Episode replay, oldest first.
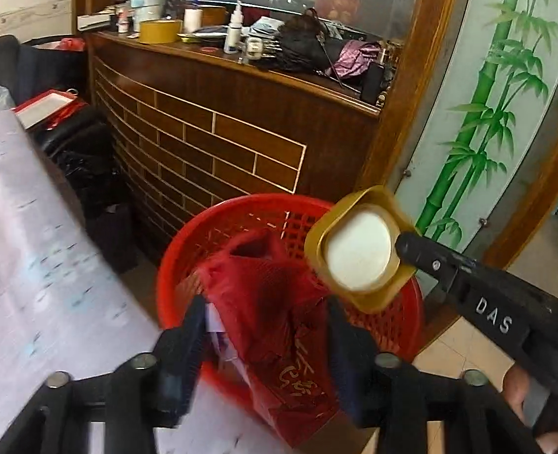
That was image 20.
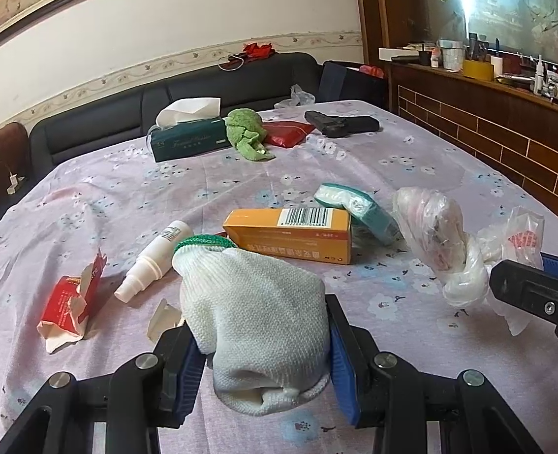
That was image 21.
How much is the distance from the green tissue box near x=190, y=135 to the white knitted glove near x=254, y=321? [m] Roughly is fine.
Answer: 0.49 meters
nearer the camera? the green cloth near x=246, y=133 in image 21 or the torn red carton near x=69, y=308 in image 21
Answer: the torn red carton
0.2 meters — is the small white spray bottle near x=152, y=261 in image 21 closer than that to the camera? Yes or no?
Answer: no
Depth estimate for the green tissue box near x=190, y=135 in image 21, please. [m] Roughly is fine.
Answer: 0.51 meters
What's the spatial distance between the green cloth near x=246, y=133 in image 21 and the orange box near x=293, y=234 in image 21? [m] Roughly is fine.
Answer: 0.31 meters
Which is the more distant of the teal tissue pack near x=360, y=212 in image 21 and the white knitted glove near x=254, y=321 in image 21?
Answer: the teal tissue pack
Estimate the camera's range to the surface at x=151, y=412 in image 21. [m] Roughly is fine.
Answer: 0.06 meters
